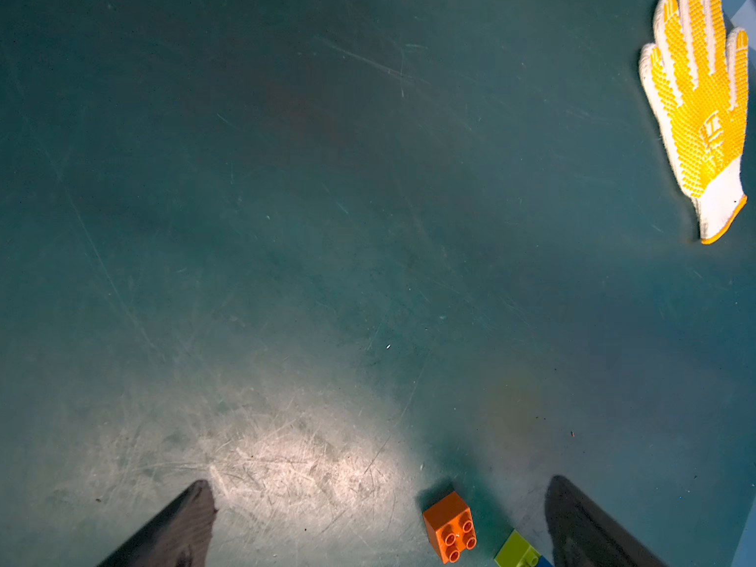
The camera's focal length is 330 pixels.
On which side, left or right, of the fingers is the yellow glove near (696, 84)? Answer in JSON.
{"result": "right"}
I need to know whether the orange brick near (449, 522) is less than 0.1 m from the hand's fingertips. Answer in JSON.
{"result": false}
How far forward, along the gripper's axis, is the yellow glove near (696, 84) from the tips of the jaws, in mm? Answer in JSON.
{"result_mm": 270}
